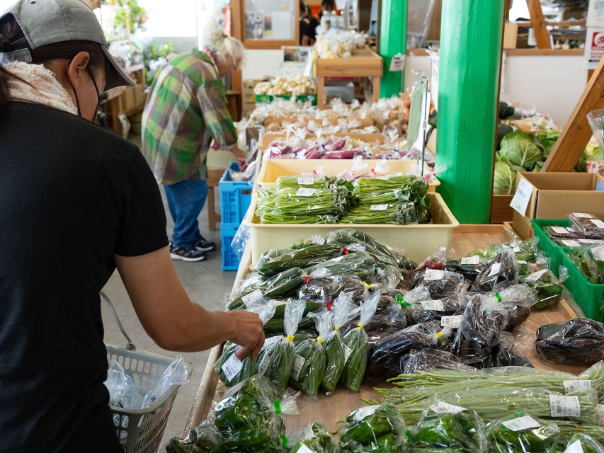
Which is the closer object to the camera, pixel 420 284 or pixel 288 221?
pixel 420 284

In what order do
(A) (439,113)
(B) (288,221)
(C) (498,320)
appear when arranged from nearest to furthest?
(C) (498,320), (B) (288,221), (A) (439,113)

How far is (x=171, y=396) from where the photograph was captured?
150cm

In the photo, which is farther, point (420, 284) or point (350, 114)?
point (350, 114)

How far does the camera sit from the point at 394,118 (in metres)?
4.84

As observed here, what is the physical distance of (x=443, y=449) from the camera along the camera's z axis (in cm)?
110

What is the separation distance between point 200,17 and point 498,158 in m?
8.46

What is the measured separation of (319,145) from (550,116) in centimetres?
398

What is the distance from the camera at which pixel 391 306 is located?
5.77 feet

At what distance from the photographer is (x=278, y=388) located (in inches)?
60.6

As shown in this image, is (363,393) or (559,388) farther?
(363,393)

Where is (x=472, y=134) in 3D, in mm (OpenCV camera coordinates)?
(787, -423, 2725)

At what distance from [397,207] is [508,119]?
3188 millimetres

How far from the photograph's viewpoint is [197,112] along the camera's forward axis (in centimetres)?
454

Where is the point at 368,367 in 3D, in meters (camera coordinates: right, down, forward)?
(0.18, 0.38, 1.61)

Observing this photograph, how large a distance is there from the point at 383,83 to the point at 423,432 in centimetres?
532

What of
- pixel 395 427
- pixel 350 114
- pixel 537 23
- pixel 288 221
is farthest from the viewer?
pixel 537 23

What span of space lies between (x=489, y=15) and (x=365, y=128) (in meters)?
2.05

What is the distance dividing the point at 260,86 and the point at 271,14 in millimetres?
2827

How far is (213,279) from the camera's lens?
4.64 m

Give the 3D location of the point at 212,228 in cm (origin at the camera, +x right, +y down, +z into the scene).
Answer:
(-86, 2, 572)

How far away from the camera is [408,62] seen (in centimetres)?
635

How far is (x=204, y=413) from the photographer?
4.93 feet
